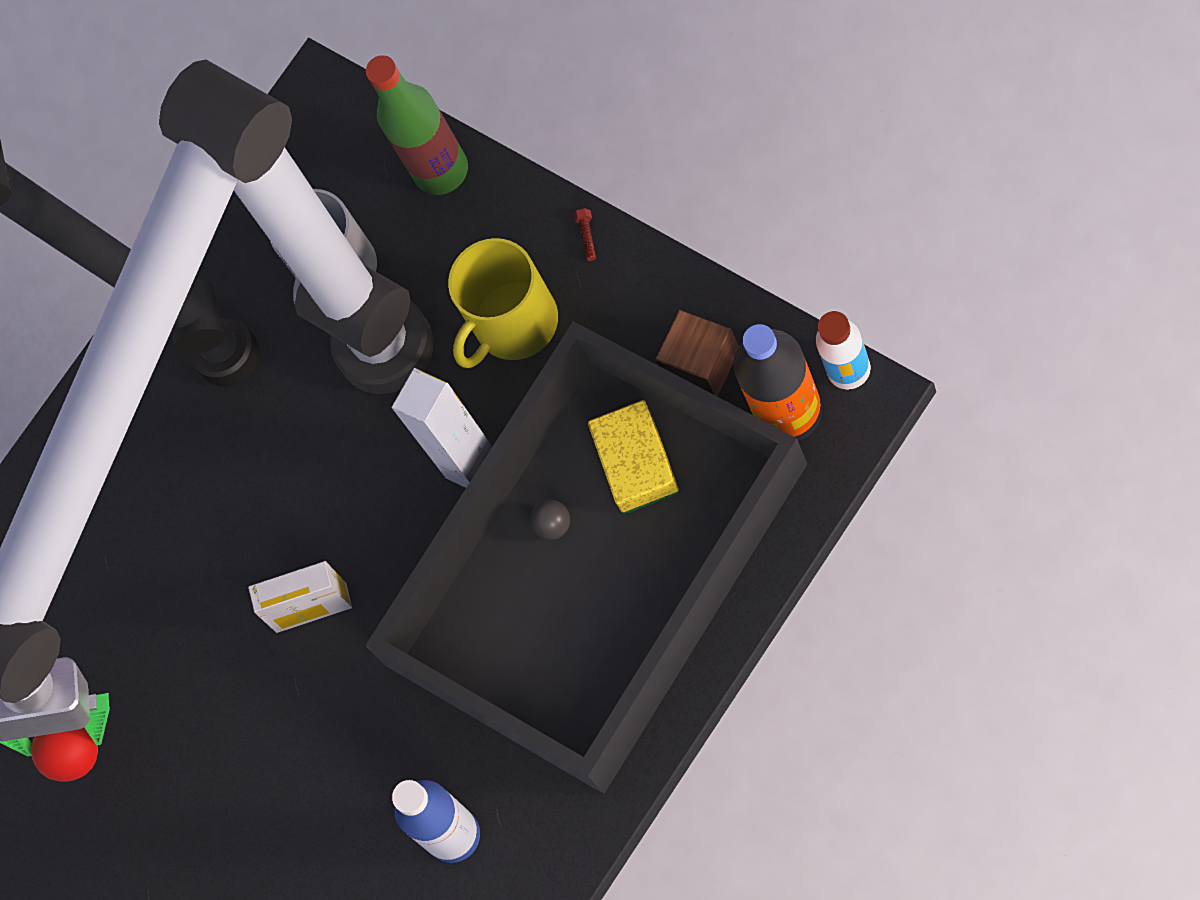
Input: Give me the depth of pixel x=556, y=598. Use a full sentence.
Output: Relative to the camera, pixel x=556, y=598 sits at a depth of 2.93 m.
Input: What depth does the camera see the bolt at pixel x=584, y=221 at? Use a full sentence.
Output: Relative to the camera, the bolt at pixel x=584, y=221 sits at a depth of 3.05 m.
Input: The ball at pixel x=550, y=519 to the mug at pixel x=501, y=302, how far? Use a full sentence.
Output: The actual distance between the ball at pixel x=550, y=519 and the mug at pixel x=501, y=302 is close to 0.26 m.
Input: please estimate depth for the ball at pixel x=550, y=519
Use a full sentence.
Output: The ball at pixel x=550, y=519 has a depth from the camera of 2.92 m.
